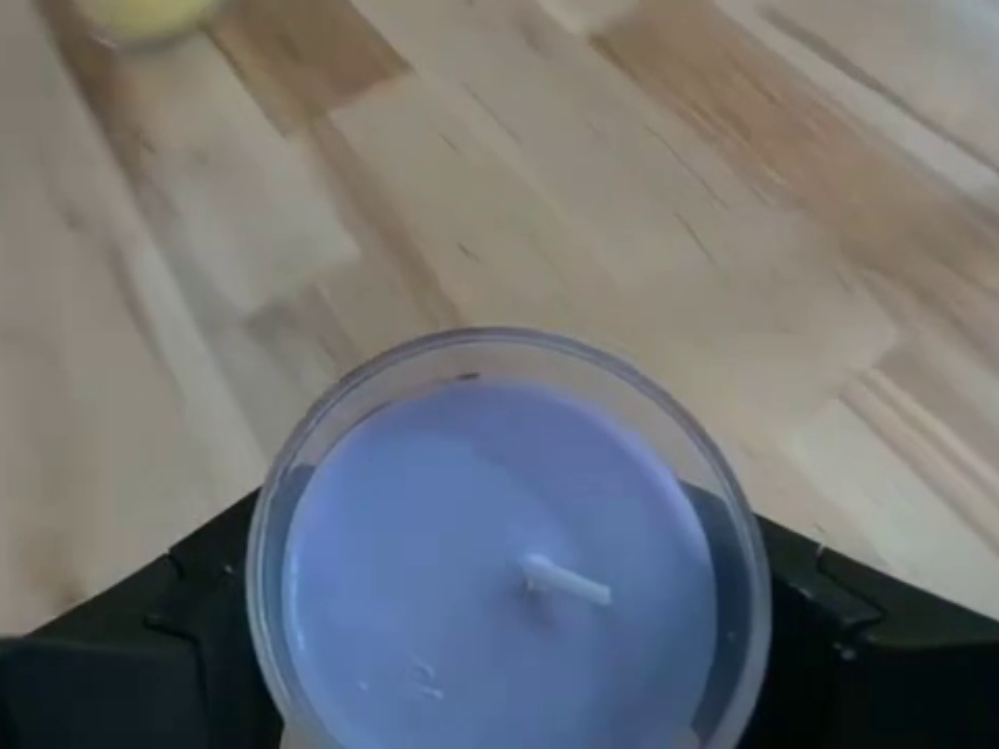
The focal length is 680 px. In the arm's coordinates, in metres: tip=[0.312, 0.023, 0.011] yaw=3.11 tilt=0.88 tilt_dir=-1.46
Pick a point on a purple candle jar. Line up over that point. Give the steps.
Purple candle jar: pixel (506, 546)
Where the gripper would land: (480, 492)
Offset right in the picture ≈ 0.005 m
Offset up in the picture ≈ -0.018 m
Picture right, in the arm's axes = (cos(yaw), sin(yaw)) = (cos(3.11), sin(3.11)) = (-1.000, 0.032)
Picture up, in the arm's axes = (-sin(yaw), cos(yaw)) = (-0.032, -1.000)
Move = offset right × picture right + offset up × picture up = 0.005 × (-1.000, 0.032) + (-0.018) × (-0.032, -1.000) = (-0.004, 0.018) m
New position = tip + move = (0.312, 0.023) + (-0.004, 0.018) = (0.308, 0.041) m
Distance to move = √((-0.004)² + 0.018²) = 0.018 m
Already lined up (within 0.02 m)? 0.018 < 0.02, so yes
